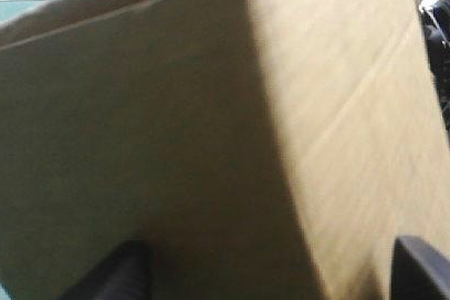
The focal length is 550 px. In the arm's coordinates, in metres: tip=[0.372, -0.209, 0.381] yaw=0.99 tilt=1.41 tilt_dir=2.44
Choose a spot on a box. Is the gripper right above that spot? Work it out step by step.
Box: pixel (250, 116)
Spot straight below the gripper: (274, 277)
Offset right in the picture ≈ -0.030 m
Offset up in the picture ≈ -0.004 m
Picture right, in the arm's axes = (cos(yaw), sin(yaw)) = (cos(0.99), sin(0.99)) = (0.549, 0.836)
Picture up, in the arm's axes = (-sin(yaw), cos(yaw)) = (-0.836, 0.549)
Move = offset right × picture right + offset up × picture up = -0.030 × (0.549, 0.836) + (-0.004) × (-0.836, 0.549) = (-0.013, -0.027) m
Goal = tip + move = (0.372, -0.209) + (-0.013, -0.027) = (0.359, -0.236) m
Distance to move = √((-0.013)² + (-0.027)²) = 0.030 m
Lined up (within 0.02 m)? 0.030 ≥ 0.02, so no
